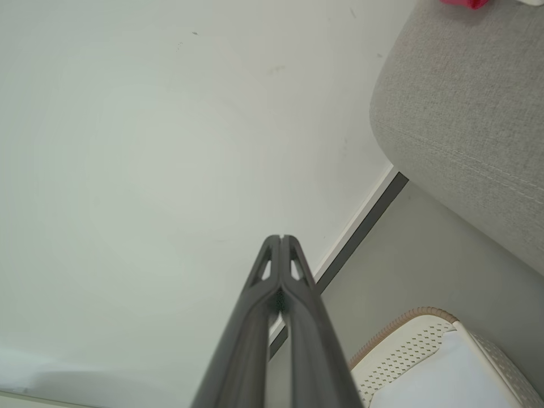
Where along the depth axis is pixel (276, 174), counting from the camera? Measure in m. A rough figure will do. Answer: 0.68
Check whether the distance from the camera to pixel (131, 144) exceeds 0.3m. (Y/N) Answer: Y
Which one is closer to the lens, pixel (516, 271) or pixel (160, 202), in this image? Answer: pixel (516, 271)
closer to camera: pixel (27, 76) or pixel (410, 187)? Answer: pixel (27, 76)
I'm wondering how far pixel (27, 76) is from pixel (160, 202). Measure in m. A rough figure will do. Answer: 0.33
